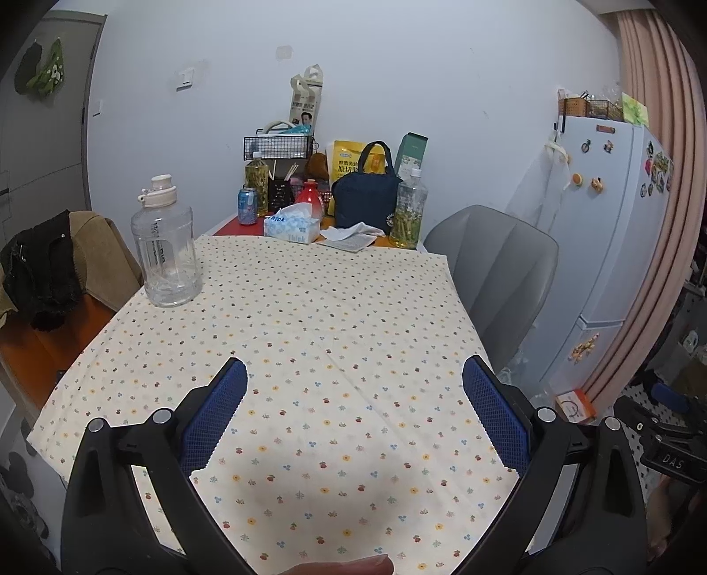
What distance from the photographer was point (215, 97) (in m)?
0.867

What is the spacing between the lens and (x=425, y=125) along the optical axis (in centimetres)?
96.6

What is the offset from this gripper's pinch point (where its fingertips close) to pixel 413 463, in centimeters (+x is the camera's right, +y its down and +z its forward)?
(6.5, 15.8, 11.0)

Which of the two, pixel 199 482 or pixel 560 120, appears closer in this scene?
pixel 199 482

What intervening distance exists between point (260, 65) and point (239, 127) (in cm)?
29.8

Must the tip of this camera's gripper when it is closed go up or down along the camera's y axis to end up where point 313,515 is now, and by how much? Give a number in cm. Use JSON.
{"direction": "down", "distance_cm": 17.9}

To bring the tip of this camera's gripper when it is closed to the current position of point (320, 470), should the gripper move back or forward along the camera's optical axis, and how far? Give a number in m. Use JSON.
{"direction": "forward", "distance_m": 0.096}

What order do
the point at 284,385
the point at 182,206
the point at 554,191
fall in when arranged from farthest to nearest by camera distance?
the point at 554,191 > the point at 182,206 > the point at 284,385

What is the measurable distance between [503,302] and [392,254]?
364 millimetres

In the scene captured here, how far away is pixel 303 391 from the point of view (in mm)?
316

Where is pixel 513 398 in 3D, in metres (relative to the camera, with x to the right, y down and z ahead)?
(0.055, 0.039, 0.075)

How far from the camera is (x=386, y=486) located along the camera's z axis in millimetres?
216

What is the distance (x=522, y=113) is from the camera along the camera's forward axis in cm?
88.8

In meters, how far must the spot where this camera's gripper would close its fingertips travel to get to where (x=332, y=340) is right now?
0.282

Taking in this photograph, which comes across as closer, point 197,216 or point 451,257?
point 451,257

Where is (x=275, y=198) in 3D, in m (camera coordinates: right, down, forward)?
(-0.285, -0.313, 0.940)

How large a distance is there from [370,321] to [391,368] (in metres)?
0.109

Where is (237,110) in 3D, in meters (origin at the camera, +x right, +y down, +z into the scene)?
(-0.494, -0.735, 0.909)

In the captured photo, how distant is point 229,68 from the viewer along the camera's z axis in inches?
31.74

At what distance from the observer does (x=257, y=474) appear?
0.686 feet

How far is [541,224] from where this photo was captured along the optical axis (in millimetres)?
1069

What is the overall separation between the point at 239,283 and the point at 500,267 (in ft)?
2.381

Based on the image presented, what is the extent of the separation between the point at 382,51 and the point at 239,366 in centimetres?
121.1

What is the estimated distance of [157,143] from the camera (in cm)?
93.5

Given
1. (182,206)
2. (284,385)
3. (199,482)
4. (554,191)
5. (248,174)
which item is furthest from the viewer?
(554,191)

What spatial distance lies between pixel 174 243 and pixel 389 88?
98.6 centimetres
